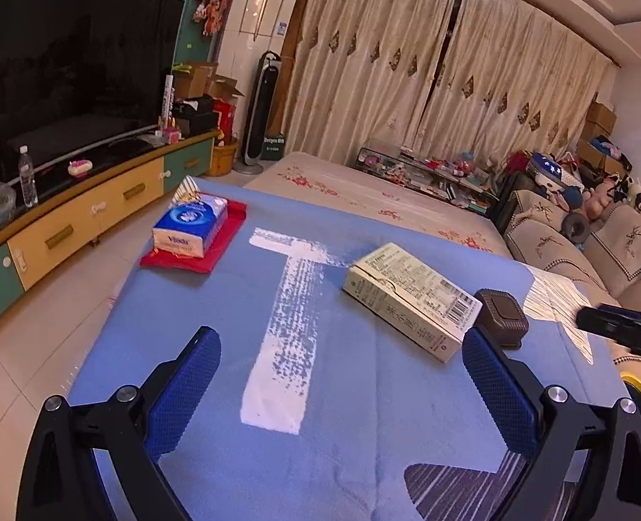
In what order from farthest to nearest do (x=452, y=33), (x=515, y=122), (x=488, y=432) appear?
(x=515, y=122) → (x=452, y=33) → (x=488, y=432)

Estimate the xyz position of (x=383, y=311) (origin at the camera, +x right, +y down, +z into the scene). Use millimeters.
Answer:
(55, 44, 254)

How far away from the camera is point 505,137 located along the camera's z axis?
2.203m

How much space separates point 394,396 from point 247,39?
8.225ft

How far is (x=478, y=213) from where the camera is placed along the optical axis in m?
2.267

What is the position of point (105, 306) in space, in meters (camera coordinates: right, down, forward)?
(-0.865, 0.189, 0.964)

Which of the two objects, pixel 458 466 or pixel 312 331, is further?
pixel 312 331

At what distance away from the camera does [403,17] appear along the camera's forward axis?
189.1 centimetres

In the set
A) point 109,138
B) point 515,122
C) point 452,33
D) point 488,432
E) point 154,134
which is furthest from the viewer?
point 515,122

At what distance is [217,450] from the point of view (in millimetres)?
141

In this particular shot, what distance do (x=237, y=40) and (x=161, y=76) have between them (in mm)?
796

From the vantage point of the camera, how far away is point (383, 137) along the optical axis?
258.3 cm

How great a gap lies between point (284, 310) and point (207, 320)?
64 millimetres

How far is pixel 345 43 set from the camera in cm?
211.7

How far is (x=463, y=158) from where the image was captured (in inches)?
97.01

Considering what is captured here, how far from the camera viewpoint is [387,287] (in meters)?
0.249

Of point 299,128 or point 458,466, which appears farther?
point 299,128

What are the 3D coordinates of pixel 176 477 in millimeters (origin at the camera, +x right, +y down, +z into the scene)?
(-82, 120, 119)

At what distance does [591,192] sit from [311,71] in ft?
8.738

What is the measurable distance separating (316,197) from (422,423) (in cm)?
164.3

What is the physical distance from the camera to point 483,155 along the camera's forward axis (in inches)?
94.78

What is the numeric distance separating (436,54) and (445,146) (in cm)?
90.1

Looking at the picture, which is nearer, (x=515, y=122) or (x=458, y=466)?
(x=458, y=466)
